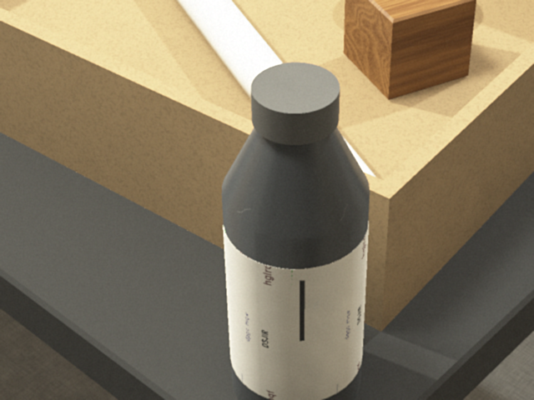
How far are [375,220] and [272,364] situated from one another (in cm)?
7.2

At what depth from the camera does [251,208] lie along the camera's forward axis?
0.412 meters

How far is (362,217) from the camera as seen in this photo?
16.58 inches

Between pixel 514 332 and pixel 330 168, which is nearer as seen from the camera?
pixel 330 168

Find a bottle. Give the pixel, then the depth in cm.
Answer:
(295,243), 41.0 cm

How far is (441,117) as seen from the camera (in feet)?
2.053

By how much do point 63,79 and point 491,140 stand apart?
7.91 inches

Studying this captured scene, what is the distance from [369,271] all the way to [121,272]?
0.390 ft

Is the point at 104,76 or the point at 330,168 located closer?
the point at 330,168

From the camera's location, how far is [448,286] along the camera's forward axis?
0.534m

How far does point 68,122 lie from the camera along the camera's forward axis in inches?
22.86

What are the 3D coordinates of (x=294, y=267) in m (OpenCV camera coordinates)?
(0.010, 0.024, 0.418)

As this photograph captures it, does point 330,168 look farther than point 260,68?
No

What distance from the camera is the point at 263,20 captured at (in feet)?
2.302

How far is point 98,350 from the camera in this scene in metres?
0.512

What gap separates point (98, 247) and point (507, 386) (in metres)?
1.061

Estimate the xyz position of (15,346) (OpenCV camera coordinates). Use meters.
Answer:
(-0.335, 0.195, 1.591)

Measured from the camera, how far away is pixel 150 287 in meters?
0.537
